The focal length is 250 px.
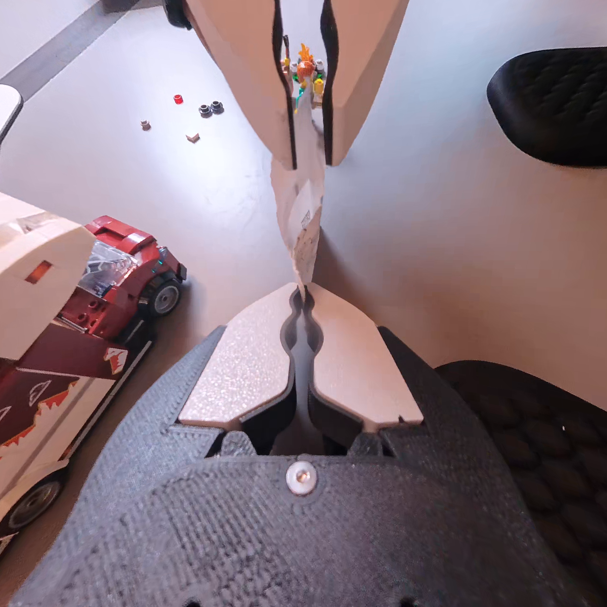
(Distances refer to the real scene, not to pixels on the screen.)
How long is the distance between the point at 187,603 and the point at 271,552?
13 millimetres

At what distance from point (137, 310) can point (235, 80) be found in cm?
11.5

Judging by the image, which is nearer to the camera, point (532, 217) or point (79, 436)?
point (79, 436)

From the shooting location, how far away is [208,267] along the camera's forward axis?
172 mm

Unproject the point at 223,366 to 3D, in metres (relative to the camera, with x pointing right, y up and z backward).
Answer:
(-0.025, -0.019, -0.079)

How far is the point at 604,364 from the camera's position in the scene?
145 mm

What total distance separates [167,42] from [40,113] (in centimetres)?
15.0

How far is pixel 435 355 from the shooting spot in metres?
0.149

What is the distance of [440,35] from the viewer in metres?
0.274

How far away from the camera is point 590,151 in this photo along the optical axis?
193 millimetres

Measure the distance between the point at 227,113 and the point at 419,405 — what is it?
0.905 ft

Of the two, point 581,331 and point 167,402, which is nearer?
point 167,402

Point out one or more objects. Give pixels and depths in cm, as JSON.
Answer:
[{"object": "crumpled white paper bag", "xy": [300, 210], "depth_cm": 10.2}, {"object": "red brick-built car", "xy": [125, 269], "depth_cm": 12.2}]

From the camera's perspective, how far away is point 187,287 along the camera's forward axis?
16.6cm

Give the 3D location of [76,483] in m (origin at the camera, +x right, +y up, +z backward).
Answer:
(-0.112, -0.089, -0.125)

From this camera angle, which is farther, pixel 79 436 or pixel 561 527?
pixel 79 436

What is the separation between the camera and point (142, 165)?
0.679 feet

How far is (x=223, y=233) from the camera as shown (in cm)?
18.2
